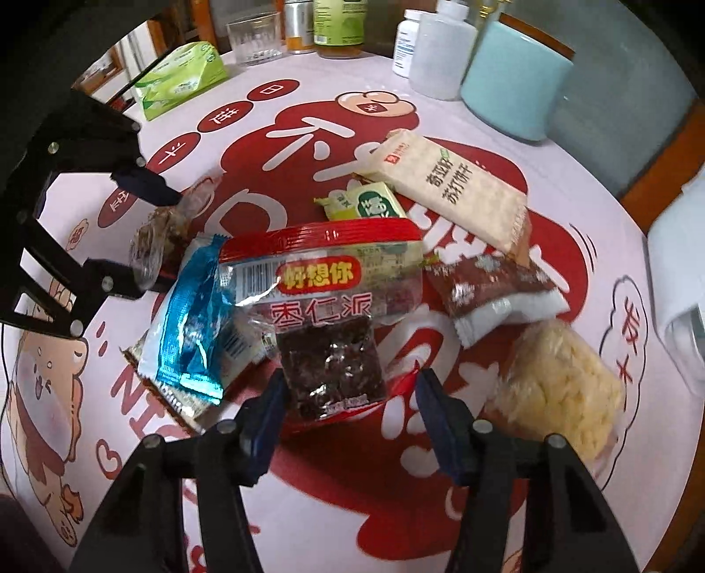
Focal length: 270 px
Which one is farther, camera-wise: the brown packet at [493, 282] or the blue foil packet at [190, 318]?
brown packet

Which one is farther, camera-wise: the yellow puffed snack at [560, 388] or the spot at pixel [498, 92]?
spot at pixel [498, 92]

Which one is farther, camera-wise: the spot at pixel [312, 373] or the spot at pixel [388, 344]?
spot at pixel [388, 344]

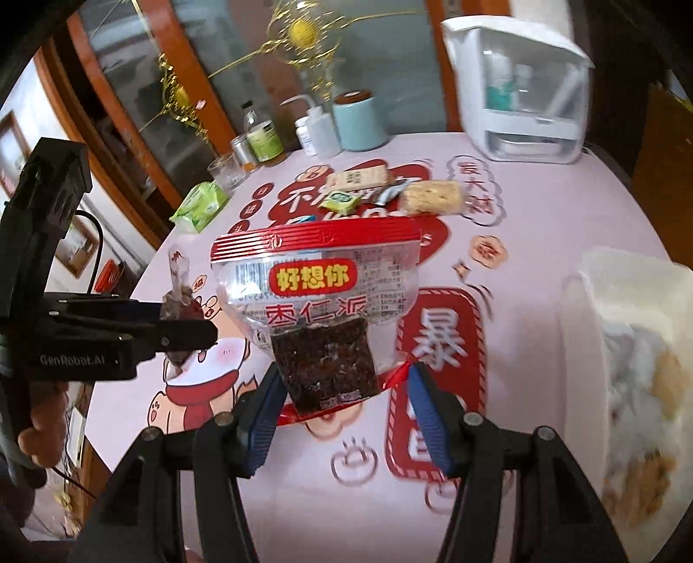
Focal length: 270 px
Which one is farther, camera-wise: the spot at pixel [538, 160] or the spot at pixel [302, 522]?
spot at pixel [538, 160]

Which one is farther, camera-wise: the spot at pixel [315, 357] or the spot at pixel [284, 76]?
spot at pixel [284, 76]

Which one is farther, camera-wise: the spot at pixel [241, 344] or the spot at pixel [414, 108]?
spot at pixel [414, 108]

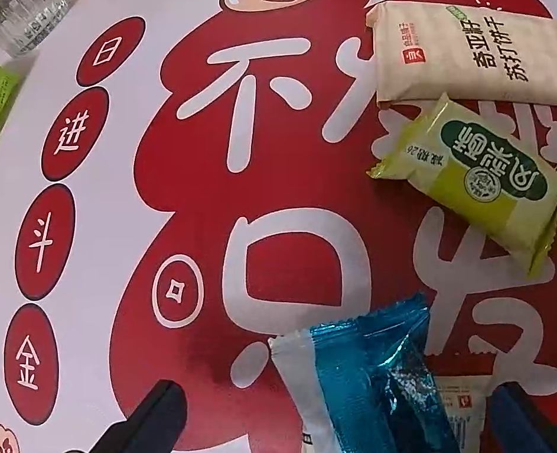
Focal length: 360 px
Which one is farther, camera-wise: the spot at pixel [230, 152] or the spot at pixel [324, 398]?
spot at pixel [230, 152]

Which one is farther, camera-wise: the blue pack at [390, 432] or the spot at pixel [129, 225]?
spot at pixel [129, 225]

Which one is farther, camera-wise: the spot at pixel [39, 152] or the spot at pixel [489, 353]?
spot at pixel [39, 152]

